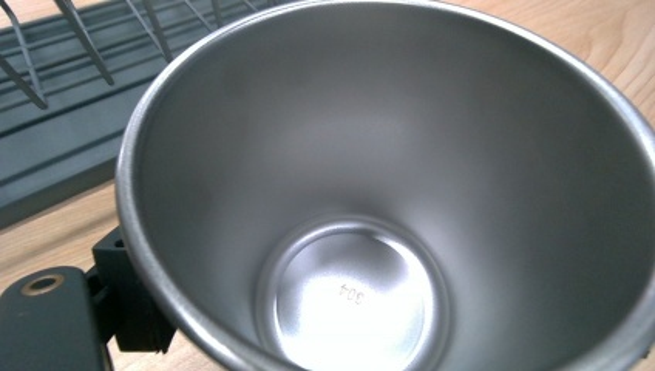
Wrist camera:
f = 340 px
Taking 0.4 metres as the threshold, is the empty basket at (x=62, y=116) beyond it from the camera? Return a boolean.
False
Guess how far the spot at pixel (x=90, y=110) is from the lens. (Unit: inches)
It's about 7.1 inches away.
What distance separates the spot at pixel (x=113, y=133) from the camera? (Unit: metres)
0.175 metres or so.
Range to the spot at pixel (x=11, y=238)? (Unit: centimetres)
15.8 centimetres or so.
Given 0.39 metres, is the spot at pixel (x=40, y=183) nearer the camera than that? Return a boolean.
True
